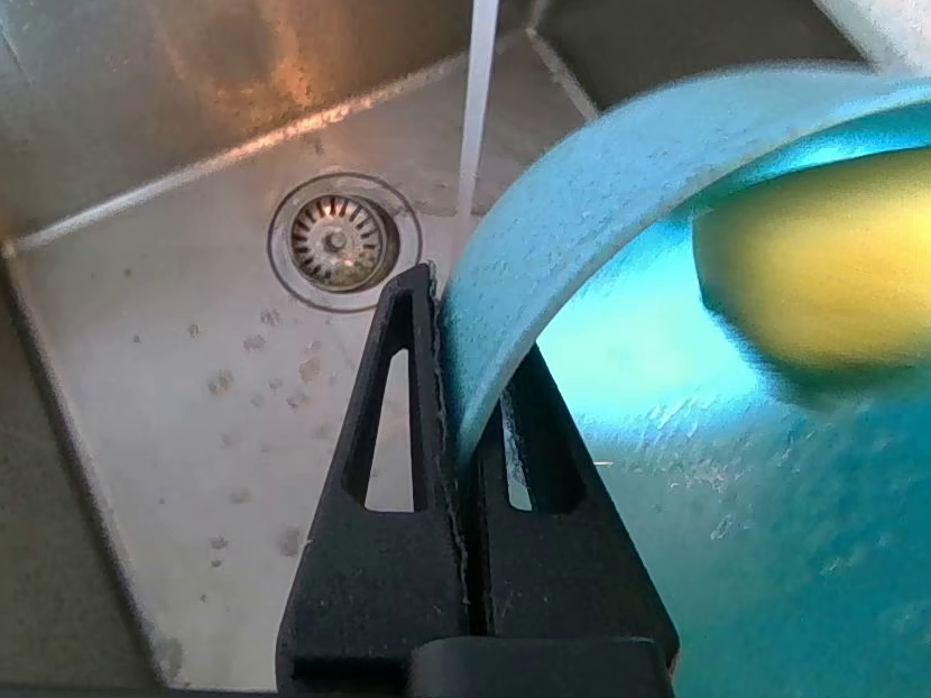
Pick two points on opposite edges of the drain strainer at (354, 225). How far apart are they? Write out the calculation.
True size ≈ 11.7 cm
Endpoints: (289, 291), (392, 188)
Apparent size = √((392 − 289)² + (291 − 188)²) = 146 px
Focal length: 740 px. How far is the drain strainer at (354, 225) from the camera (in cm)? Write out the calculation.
Distance = focal length × true size ÷ apparent size = 740 × 11.7 ÷ 146 = 59.3 cm
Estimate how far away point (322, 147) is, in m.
0.60
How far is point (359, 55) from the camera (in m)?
0.57
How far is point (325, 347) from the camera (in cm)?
54.0
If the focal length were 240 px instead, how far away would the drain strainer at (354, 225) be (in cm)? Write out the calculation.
Distance = focal length × true size ÷ apparent size = 240 × 11.7 ÷ 146 = 19.2 cm
